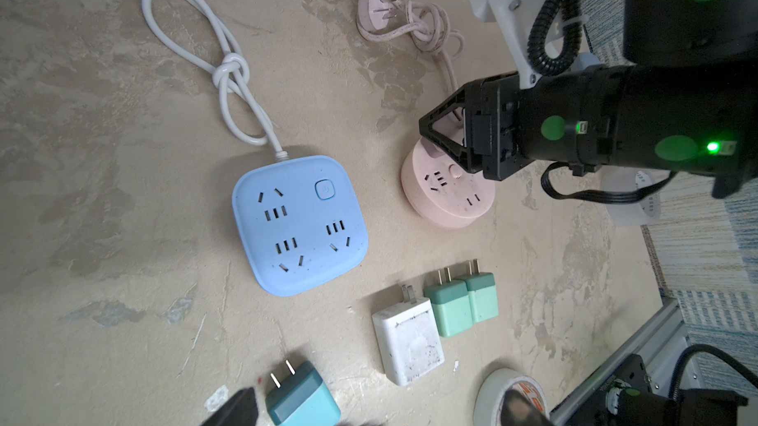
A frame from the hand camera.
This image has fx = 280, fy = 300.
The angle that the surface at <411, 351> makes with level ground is 0 deg.
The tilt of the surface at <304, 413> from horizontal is 3 deg.
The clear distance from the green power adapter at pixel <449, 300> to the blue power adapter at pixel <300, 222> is 8.5 cm.
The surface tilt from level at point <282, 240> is 3 deg.
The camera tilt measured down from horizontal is 62 deg.
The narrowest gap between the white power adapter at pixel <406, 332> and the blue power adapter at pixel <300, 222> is 4.7 cm.
